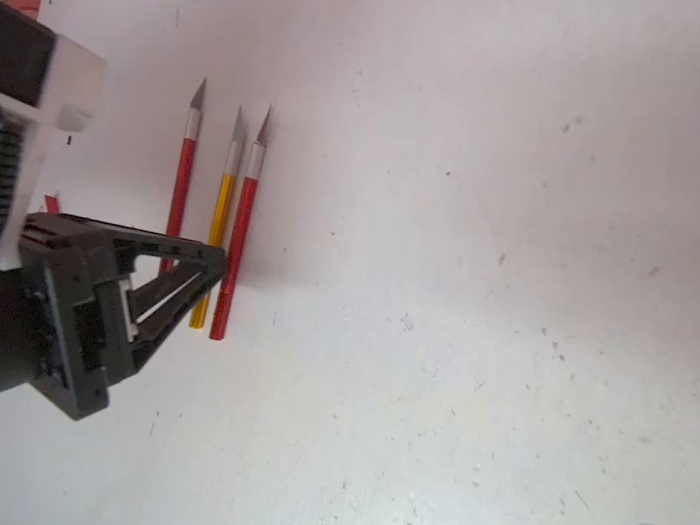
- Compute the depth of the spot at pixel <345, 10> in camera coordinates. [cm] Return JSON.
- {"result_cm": 29.2}
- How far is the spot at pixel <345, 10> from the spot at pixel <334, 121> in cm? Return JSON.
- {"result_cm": 6.2}
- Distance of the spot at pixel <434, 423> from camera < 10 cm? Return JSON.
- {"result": false}
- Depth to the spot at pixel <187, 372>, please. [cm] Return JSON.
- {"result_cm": 33.3}
